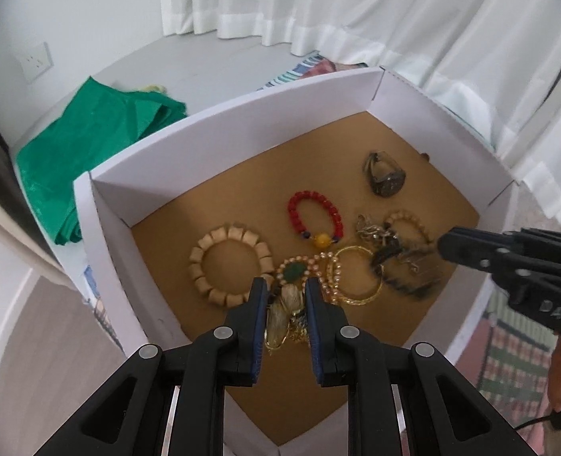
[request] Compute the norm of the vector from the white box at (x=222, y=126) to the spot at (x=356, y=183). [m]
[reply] About 0.186 meters.
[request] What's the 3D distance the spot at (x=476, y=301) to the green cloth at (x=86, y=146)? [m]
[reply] About 0.520 meters.
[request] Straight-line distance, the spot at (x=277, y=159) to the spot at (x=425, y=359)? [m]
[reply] About 0.296 meters.
